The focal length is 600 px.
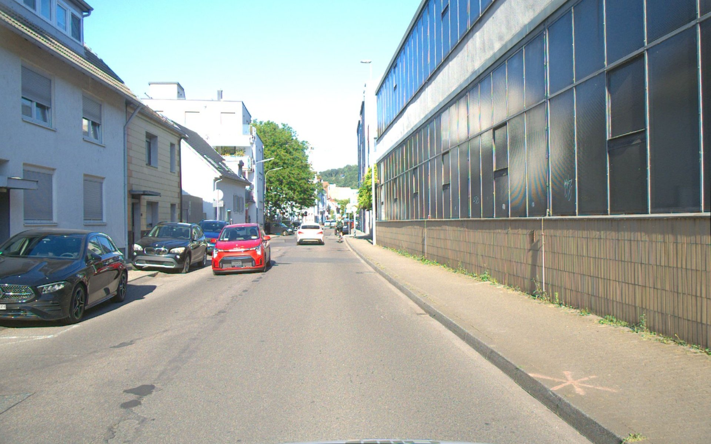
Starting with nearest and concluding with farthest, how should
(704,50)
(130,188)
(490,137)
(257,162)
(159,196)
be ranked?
(704,50), (490,137), (130,188), (159,196), (257,162)

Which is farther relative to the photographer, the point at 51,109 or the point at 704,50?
the point at 51,109

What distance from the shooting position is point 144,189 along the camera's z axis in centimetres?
2650

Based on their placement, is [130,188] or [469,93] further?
[130,188]

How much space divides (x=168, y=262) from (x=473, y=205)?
9.88m

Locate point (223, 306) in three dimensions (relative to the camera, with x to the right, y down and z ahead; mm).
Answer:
(-2442, 1484, 10572)

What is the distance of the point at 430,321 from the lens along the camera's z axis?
9.35 metres

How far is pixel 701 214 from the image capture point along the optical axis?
20.1 ft

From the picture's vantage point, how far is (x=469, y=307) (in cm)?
981

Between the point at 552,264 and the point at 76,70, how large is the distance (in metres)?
16.8

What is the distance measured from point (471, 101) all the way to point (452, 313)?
7275 mm

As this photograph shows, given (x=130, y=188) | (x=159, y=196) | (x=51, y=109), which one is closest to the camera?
(x=51, y=109)

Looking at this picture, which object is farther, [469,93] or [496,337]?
[469,93]

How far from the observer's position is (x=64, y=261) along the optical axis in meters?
9.81

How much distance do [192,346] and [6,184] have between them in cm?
976

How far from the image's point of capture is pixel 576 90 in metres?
9.04

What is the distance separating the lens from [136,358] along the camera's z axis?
21.9ft

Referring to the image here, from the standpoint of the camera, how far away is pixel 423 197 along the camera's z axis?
21129mm

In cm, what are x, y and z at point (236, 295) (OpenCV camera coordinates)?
(-261, 152, 1245)

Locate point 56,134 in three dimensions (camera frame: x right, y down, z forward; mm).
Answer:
(-9279, -2433, 18223)

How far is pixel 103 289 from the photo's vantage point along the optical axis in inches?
490

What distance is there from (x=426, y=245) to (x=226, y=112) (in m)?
43.1

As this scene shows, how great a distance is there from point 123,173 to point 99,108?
298 centimetres
